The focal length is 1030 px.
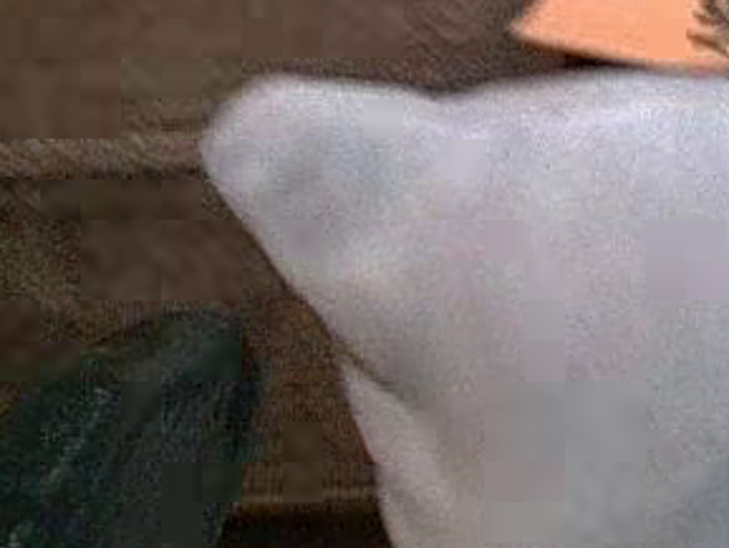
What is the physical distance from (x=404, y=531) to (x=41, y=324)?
11.4 centimetres

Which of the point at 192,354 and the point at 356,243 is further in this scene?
the point at 356,243

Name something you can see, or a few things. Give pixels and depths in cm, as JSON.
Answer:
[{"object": "orange tag", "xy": [712, 31], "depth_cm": 14.4}]

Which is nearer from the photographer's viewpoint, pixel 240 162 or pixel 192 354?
pixel 192 354

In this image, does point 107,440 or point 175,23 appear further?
point 175,23

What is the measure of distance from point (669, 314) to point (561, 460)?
19mm

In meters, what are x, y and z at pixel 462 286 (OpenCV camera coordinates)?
(0.011, 0.002, 0.113)

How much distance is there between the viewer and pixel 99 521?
0.072 meters

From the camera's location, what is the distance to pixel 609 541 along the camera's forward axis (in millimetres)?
103

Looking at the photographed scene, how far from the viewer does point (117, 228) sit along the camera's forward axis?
188 mm

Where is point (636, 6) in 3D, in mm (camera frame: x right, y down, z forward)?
(41, -40, 150)

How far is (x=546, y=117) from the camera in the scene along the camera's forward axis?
0.116m

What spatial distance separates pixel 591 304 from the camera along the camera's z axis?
109 mm

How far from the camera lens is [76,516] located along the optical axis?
0.070m

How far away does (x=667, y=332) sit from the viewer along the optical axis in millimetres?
106

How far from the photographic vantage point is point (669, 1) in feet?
0.493

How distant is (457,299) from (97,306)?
0.111 meters

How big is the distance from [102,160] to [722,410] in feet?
0.372
